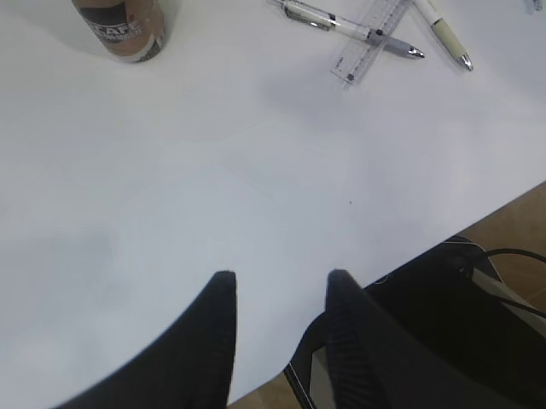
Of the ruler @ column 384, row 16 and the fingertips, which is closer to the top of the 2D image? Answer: the ruler @ column 384, row 16
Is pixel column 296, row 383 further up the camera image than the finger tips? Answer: no
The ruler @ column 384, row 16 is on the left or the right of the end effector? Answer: right
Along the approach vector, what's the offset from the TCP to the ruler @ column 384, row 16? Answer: ~0.322 m
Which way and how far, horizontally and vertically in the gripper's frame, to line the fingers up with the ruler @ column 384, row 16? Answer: 0.098 m to the right, 0.083 m up
